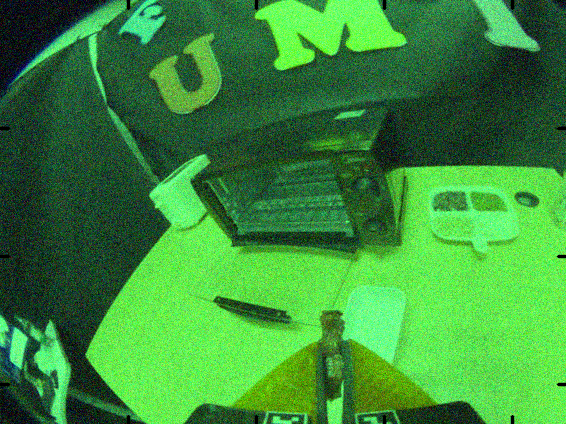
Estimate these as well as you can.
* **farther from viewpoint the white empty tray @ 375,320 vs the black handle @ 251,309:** the black handle
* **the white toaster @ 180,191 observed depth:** 708 millimetres
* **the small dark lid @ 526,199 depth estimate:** 335 millimetres
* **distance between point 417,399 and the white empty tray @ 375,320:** 241 millimetres
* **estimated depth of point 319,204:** 500 millimetres
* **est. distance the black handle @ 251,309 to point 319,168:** 399 millimetres
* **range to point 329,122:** 445 millimetres
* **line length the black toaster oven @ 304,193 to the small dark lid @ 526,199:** 486 millimetres
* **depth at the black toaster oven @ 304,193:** 547 millimetres
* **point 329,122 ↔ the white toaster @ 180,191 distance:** 483 millimetres
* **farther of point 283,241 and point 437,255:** point 283,241
